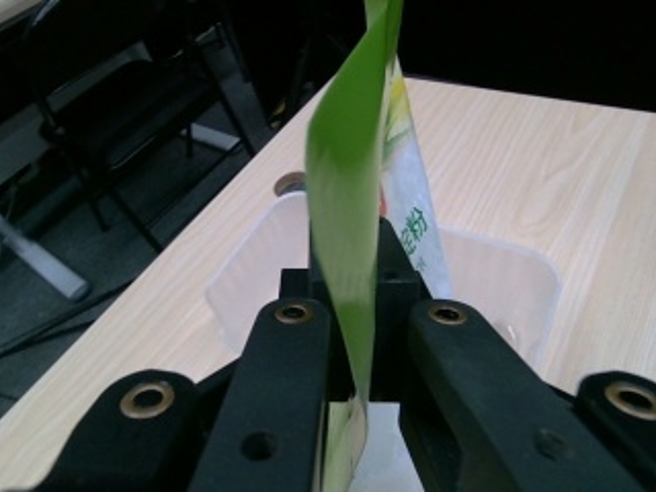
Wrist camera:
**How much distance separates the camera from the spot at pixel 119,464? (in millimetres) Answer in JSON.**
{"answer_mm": 50}

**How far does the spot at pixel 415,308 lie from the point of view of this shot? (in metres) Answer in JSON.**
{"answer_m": 0.080}

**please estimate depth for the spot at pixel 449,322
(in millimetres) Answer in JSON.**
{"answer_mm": 76}

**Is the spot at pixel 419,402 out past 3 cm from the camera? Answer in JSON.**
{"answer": true}

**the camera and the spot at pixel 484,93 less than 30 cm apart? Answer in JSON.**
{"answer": false}

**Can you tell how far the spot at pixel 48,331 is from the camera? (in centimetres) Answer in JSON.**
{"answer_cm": 135.6}

